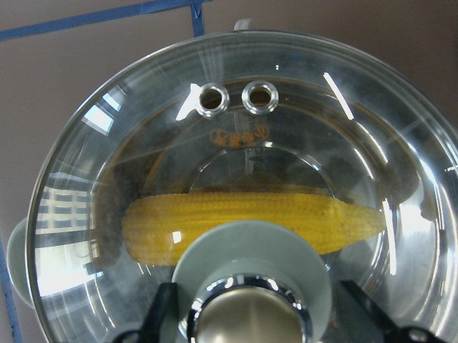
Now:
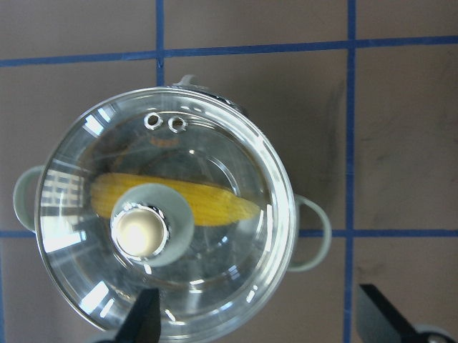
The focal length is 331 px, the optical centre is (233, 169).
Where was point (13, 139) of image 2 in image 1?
[5, 143]
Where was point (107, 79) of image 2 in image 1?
[123, 44]
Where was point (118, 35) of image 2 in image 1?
out of view
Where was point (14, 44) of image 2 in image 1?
out of view
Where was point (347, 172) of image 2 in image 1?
out of view
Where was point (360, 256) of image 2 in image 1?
out of view
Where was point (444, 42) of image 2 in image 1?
out of view
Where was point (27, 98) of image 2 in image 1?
[15, 84]
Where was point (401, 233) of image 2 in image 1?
out of view
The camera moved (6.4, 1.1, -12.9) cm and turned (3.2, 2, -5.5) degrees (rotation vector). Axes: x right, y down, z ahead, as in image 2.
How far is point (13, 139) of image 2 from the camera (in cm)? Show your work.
Same point in image 1: (5, 143)
Lens distortion: small
Without the rotation = (5, 143) rotated by (-3.2, -2, 5.5) degrees = (-9, 138)
Parallax in x = -9 - 13 = -22 px
Pixels from centre = -9 - 233 = -242 px
Depth = (focal length * move right - pixels from centre * move ahead) / parallax = (331 * 6.4 - (-242) * (-12.9)) / (-22) = (2118.4 - 3121.8) / (-22) = -1003.4 / (-22) = 45.6 cm
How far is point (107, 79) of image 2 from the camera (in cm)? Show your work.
Same point in image 1: (123, 44)
Lens distortion: small
Without the rotation = (123, 44) rotated by (-3.2, -2, 5.5) degrees = (124, 53)
Parallax in y = 53 - 79 = -26 px
Pixels from centre = 53 - 169 = -116 px
Depth = (focal length * move down - pixels from centre * move ahead) / parallax = (331 * 1.1 - (-116) * (-12.9)) / (-26) = (364.1 - 1496.4) / (-26) = -1132.3 / (-26) = 43.5 cm
